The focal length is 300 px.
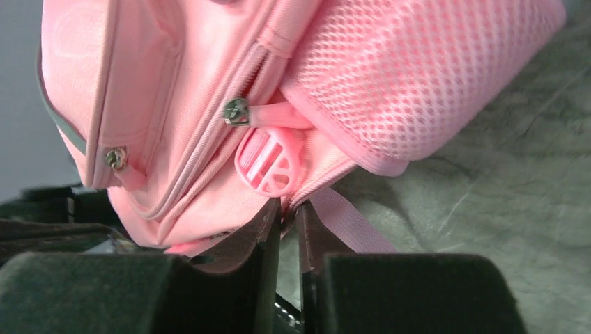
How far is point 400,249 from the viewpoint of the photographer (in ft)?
0.671

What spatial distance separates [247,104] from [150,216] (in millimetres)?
117

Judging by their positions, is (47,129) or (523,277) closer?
(523,277)

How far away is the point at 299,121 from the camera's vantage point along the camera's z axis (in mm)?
129

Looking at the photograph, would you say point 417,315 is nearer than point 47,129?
Yes

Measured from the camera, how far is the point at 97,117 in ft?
0.493

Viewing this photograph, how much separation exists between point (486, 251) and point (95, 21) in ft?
0.760

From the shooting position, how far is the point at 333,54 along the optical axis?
0.354 feet

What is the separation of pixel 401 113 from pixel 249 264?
0.066m

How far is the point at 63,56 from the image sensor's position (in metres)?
0.154

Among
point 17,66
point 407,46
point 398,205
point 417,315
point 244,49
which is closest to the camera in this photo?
point 417,315

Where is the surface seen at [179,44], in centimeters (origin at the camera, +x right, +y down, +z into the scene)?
(-6.0, -5.9, 14.7)

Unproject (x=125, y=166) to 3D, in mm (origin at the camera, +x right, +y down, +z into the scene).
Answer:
(-103, 1, 175)

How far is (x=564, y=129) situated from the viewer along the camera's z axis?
146mm

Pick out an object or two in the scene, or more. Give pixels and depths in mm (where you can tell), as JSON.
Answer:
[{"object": "pink mesh side pocket", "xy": [418, 69]}, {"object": "flat pink strap", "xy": [348, 226]}, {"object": "round pink plastic buckle", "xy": [267, 161], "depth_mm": 136}]

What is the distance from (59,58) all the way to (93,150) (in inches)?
1.98

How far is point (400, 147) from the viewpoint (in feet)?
0.334

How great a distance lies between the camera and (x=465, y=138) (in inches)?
6.86
